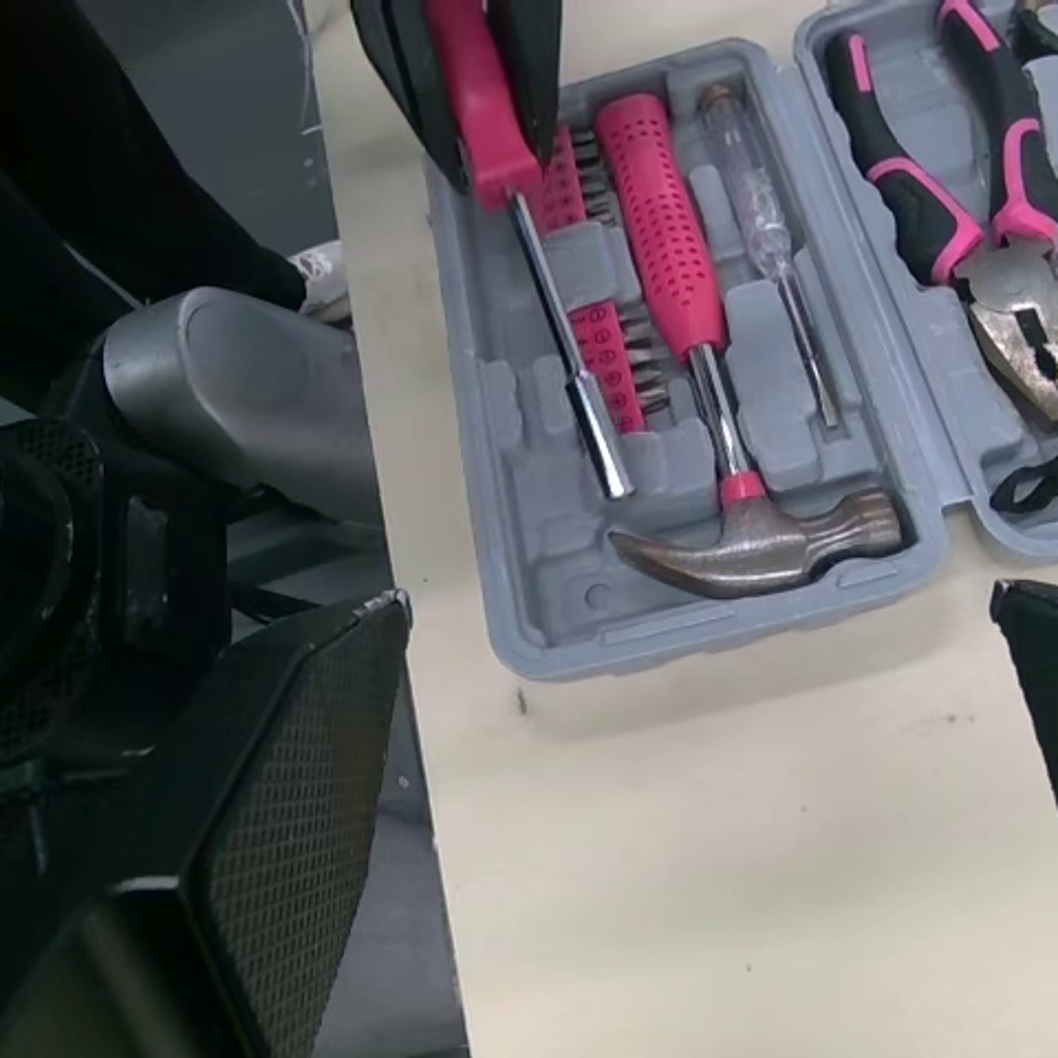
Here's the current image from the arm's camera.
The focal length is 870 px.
the pink perforated handle @ (x=631, y=126) width, estimated: 20 millimeters
shallower of the pink perforated handle @ (x=631, y=126) and the hammer: the hammer
